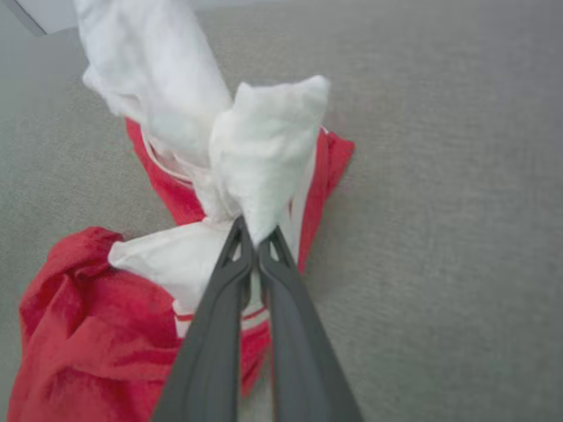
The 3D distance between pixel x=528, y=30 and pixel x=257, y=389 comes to 12.9 in.
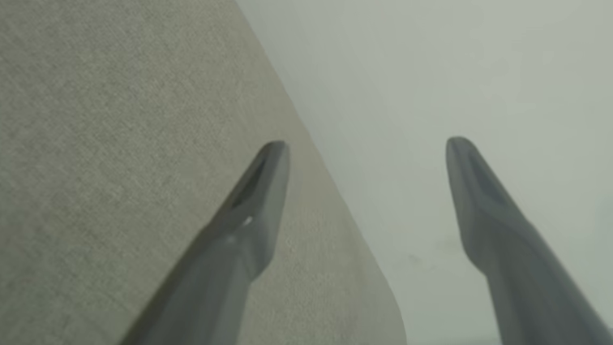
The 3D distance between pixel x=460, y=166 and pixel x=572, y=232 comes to 38.8 in.
